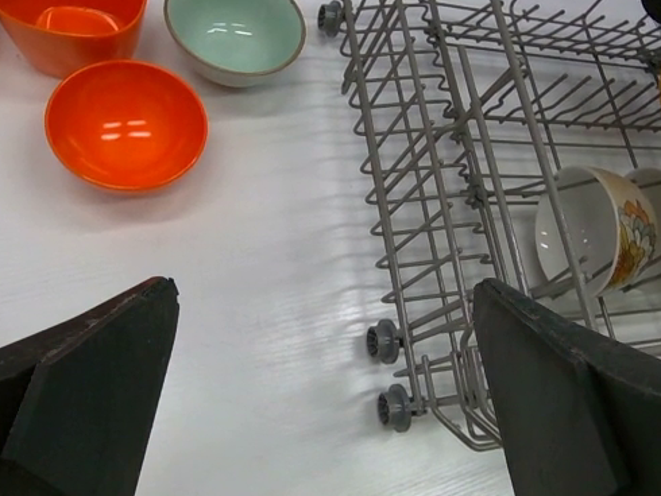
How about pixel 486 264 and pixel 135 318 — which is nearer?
pixel 135 318

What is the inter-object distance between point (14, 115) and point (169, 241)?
0.161 meters

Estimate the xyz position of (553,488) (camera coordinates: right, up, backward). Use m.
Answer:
(0.041, -0.044, -0.095)

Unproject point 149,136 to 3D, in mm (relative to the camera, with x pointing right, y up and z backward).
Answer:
(-147, 91, -430)

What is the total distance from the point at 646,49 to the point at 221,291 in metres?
0.636

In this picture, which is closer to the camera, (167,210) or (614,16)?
(167,210)

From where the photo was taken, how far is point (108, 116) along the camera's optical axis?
418 mm

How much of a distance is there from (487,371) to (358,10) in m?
0.470

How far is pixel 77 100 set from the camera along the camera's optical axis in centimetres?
39.9

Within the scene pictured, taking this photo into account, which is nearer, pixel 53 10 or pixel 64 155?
pixel 64 155

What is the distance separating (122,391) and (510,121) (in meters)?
0.519

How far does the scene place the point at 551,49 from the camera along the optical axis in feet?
2.013

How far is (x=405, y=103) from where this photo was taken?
1.628ft

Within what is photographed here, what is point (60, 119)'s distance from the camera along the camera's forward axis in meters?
0.389

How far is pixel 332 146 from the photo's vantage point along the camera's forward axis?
49.6cm

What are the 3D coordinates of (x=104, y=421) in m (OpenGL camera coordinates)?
(-0.045, -0.034, -0.107)

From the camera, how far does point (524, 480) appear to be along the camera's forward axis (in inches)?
4.37

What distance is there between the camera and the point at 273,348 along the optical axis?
417 millimetres

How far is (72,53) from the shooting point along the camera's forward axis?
0.401 metres

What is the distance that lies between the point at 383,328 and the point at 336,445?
0.316 ft

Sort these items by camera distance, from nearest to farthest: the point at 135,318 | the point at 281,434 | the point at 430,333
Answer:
the point at 135,318 → the point at 430,333 → the point at 281,434

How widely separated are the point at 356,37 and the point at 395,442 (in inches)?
14.23

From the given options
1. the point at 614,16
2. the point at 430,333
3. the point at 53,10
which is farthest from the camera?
the point at 614,16
